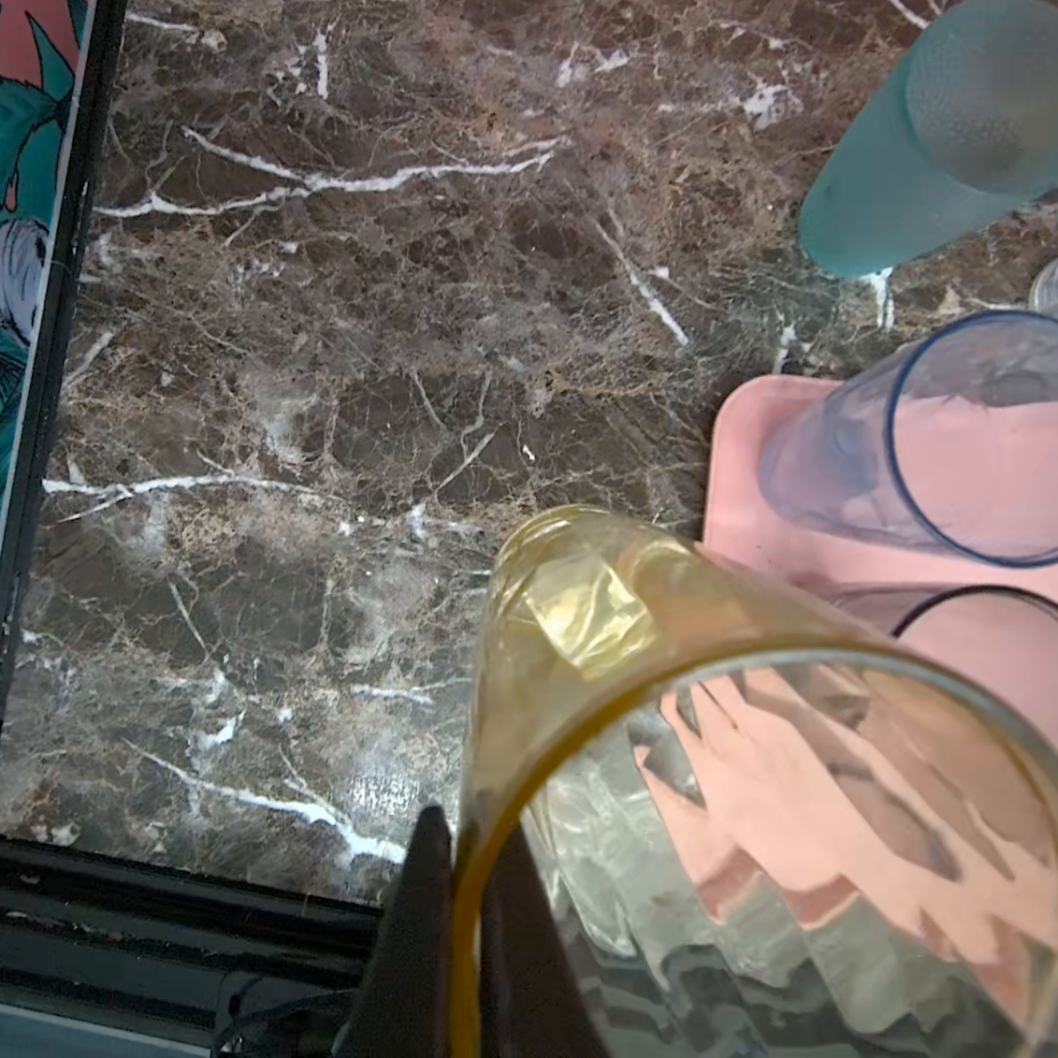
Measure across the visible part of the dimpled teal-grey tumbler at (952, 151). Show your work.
Actual size ≈ 7.2 cm
Edges: (902, 61), (991, 221)
Size in the image = √((991 − 902)² + (221 − 61)²) = 183 px
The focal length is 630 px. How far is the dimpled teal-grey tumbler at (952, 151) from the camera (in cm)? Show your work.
Depth = focal length × actual size ÷ size in the image = 630 × 7.2 ÷ 183 = 24.8 cm
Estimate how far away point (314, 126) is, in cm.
38.7
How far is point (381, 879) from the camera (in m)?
0.35
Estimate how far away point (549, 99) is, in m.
0.38
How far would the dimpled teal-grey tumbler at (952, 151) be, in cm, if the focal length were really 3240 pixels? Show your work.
Depth = focal length × actual size ÷ size in the image = 3240 × 7.2 ÷ 183 = 127.5 cm
